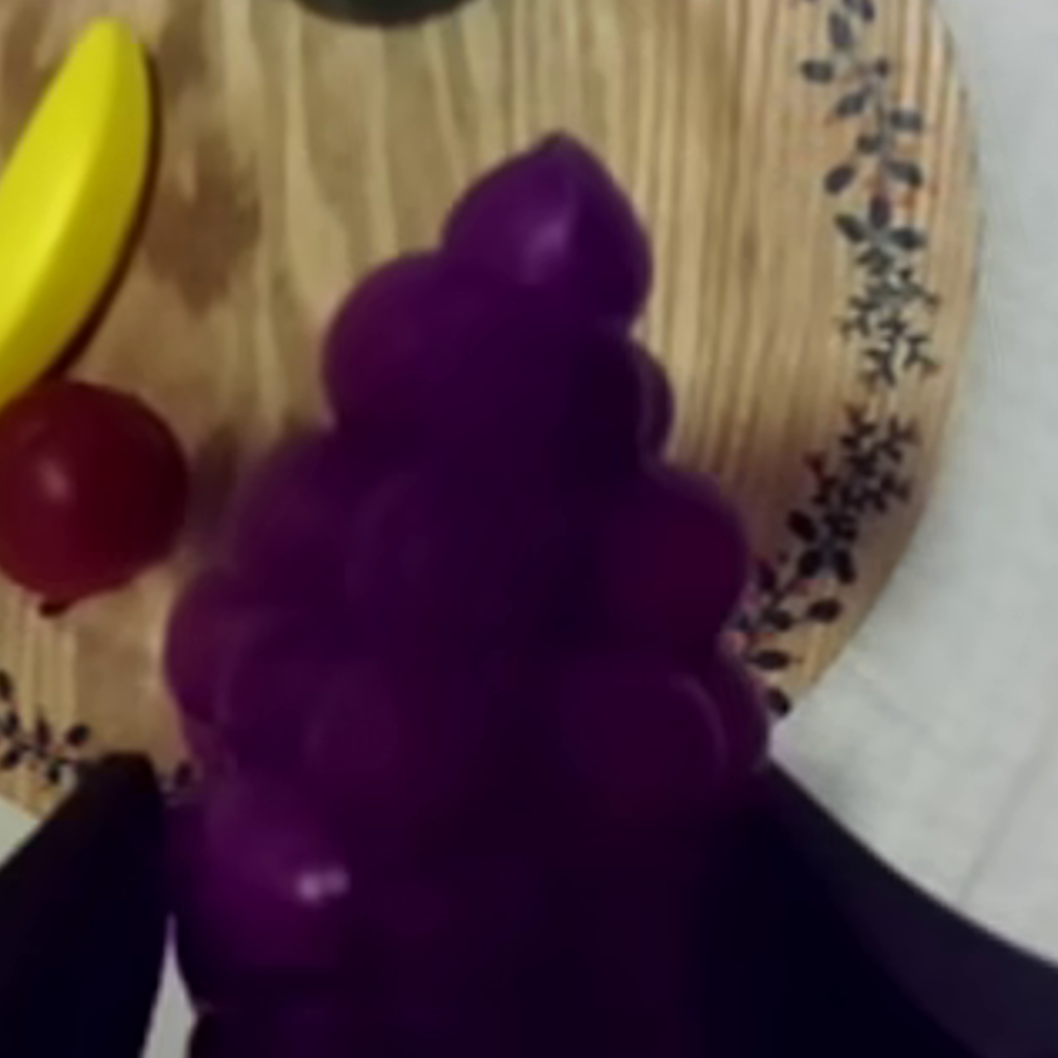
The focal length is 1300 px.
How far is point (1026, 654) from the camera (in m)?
0.284
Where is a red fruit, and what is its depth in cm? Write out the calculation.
Location: (75, 463)
Endpoints: (15, 406), (139, 572)
Apparent span = sqrt((139 - 15)**2 + (572 - 406)**2) = 207 px
True span ~ 4.7 cm
Distance from the camera = focal length * true span / apparent span = 1300 * 4.7 / 207 = 29.5 cm
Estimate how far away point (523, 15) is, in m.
0.285
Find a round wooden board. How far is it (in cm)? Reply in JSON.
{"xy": [698, 28], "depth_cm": 27.5}
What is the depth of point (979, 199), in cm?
25.9
